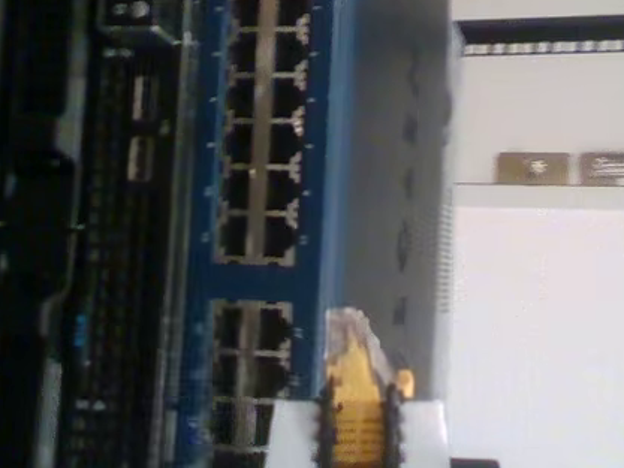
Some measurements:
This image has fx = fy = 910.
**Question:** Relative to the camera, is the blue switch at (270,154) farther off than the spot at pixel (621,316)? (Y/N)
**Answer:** N.

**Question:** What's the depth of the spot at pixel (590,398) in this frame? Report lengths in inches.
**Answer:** About 116.1 inches.

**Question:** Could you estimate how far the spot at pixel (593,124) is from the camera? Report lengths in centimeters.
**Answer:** Around 303.8 centimeters.

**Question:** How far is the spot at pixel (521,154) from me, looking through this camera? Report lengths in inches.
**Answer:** 121.7 inches, roughly.

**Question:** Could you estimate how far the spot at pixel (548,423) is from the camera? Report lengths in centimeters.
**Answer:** Maybe 296.9 centimeters.

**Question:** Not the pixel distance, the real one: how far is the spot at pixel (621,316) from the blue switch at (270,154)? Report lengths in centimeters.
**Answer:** roughly 288.1 centimeters

